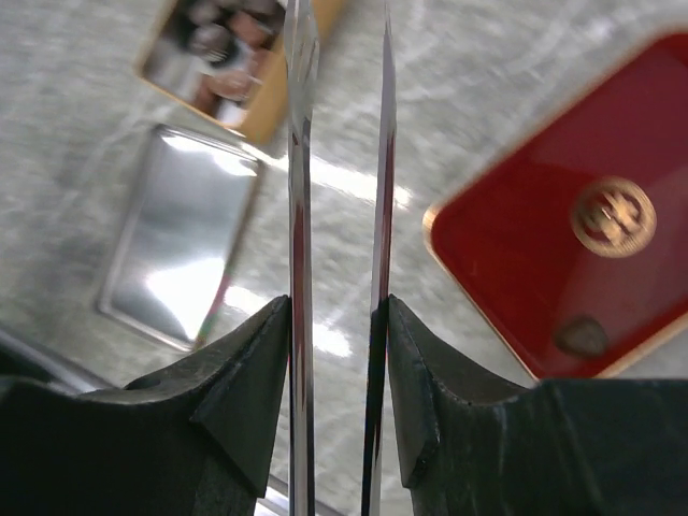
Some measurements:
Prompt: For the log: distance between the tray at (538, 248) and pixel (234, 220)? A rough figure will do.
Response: roughly 26 centimeters

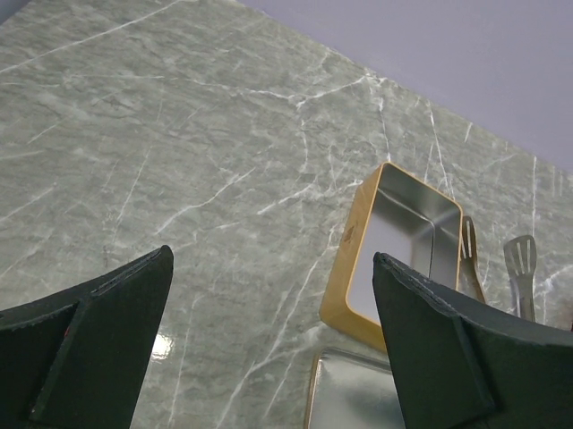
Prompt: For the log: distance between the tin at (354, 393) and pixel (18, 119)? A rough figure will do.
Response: roughly 40 centimeters

